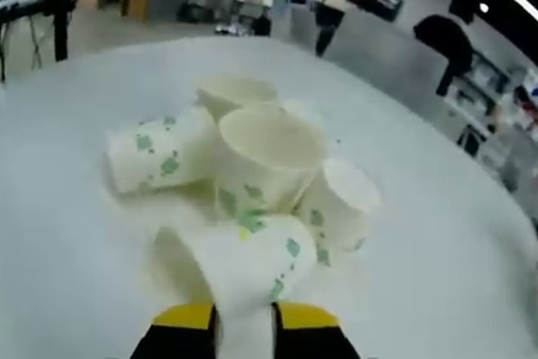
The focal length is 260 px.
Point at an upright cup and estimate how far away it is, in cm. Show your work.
Position in the image: (266, 153)
Edges: (217, 161), (321, 161)
Apparent size = 321 - 217 = 104 px
Physical size: about 6.8 cm
Depth = focal length * physical size / apparent size = 260 * 6.8 / 104 = 17.0 cm
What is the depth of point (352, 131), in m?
0.43
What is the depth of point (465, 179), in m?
0.48
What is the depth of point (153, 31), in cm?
344.2
